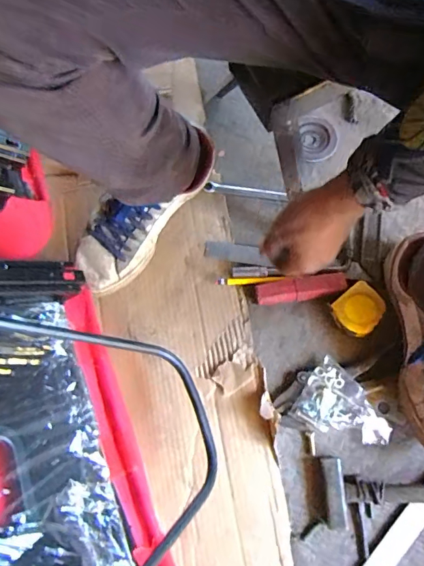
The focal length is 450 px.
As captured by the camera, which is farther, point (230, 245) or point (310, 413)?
point (230, 245)

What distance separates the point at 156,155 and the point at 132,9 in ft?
0.678

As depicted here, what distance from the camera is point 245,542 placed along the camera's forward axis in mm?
569

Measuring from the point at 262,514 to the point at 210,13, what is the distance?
1.804ft

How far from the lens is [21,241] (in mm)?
588

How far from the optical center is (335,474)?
21.98 inches

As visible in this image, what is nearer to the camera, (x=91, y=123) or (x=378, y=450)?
(x=91, y=123)

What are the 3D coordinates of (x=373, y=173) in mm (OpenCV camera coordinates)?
(126, -86, 355)

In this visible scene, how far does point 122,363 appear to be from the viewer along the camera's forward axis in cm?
60.2

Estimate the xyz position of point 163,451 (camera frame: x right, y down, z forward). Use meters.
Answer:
(-0.064, 0.220, 0.592)

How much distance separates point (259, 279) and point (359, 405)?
208 millimetres

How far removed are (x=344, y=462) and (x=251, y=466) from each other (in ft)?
0.394

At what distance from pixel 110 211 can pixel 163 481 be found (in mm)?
359

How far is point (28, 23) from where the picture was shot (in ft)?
0.861

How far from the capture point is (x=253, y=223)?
67.3 cm

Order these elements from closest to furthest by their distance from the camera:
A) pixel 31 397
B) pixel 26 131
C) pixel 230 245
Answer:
pixel 26 131 < pixel 31 397 < pixel 230 245

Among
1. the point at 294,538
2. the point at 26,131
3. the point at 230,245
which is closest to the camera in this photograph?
the point at 26,131

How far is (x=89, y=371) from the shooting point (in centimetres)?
55.8

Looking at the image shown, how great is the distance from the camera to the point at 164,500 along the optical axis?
576 millimetres

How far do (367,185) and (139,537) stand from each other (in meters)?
0.447

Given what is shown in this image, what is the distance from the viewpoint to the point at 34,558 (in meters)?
0.410

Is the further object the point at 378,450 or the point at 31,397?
the point at 378,450

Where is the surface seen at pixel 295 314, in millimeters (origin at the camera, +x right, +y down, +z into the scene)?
(116, 44, 628)
